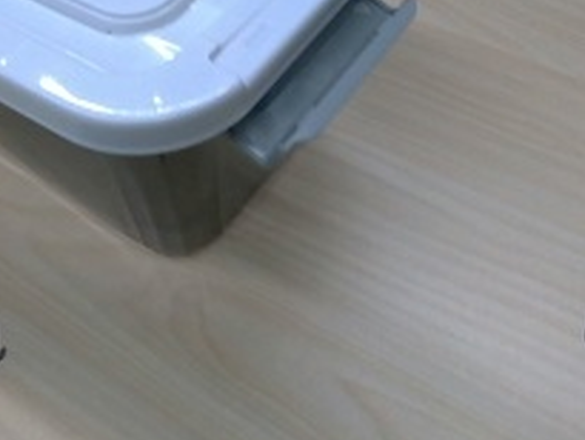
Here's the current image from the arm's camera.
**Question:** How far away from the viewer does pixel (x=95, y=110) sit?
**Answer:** about 6.7 inches

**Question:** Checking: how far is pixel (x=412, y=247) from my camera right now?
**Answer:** about 11.9 inches

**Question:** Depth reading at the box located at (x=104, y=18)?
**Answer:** about 7.5 inches

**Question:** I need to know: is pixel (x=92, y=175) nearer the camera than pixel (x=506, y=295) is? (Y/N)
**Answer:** Y

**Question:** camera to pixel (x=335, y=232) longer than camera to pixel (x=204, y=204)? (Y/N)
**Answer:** Y

